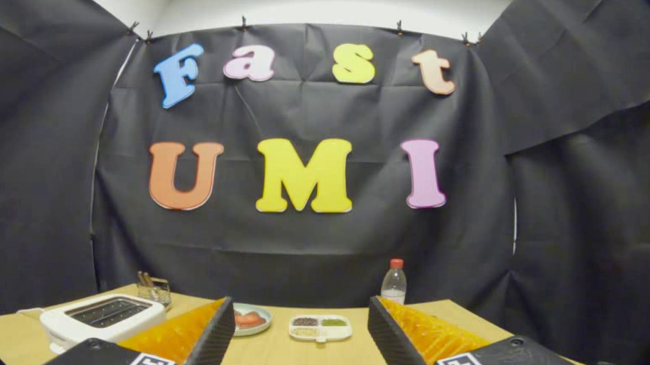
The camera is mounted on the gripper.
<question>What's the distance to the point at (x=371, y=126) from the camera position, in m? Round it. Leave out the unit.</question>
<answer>1.07</answer>
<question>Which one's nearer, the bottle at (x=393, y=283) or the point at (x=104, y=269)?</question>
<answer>bottle at (x=393, y=283)</answer>
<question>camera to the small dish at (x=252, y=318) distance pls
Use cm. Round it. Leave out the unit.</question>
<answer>63</answer>
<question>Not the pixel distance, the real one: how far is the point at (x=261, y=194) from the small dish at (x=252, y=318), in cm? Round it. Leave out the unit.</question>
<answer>52</answer>
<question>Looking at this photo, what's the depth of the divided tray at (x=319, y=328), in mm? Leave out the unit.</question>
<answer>604</answer>
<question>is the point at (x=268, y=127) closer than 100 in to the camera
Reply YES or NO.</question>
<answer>YES</answer>
